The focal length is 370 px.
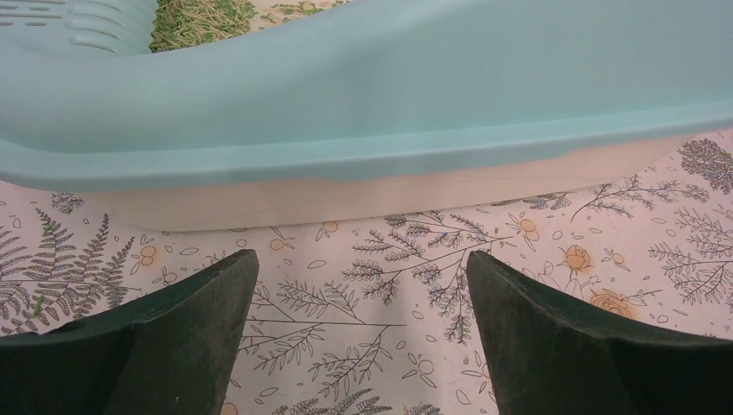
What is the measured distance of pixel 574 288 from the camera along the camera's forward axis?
23.9 cm

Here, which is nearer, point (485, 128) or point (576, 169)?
point (485, 128)

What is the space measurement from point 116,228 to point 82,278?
3.5cm

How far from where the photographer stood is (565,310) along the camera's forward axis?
0.285 ft

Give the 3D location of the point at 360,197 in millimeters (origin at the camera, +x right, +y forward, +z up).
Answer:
(-5, 213, 8)

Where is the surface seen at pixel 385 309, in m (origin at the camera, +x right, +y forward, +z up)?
(0.010, 0.220, -0.058)

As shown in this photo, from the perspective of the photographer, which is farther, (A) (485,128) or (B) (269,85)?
(A) (485,128)

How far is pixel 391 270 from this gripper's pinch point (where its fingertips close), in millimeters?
89

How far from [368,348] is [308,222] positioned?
3.36 inches

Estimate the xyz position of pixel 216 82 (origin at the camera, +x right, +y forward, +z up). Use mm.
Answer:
(-58, 141, 49)

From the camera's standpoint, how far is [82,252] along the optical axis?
223 millimetres

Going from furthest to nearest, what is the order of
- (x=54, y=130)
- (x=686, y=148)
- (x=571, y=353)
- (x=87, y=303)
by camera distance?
(x=686, y=148)
(x=87, y=303)
(x=54, y=130)
(x=571, y=353)

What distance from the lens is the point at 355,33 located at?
0.138m

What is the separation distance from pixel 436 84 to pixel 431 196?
86 mm

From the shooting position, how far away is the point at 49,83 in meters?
0.140

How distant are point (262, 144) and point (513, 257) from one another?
17.8 centimetres

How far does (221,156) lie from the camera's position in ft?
0.505

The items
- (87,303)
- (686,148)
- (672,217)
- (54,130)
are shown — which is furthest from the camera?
(686,148)

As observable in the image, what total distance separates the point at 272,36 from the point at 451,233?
16.7cm

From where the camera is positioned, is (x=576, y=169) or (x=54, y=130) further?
(x=576, y=169)

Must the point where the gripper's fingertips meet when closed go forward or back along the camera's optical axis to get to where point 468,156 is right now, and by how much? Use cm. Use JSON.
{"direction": "forward", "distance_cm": 2.3}

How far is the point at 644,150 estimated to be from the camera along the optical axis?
8.95 inches

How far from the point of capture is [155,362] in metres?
0.079

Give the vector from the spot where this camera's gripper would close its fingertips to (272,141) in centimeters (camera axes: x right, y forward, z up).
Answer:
(-3.8, 0.8, 4.9)

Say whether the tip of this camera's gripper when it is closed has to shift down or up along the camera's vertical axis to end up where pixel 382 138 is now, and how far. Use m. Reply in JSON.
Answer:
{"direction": "up", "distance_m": 0.051}

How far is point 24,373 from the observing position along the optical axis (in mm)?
50
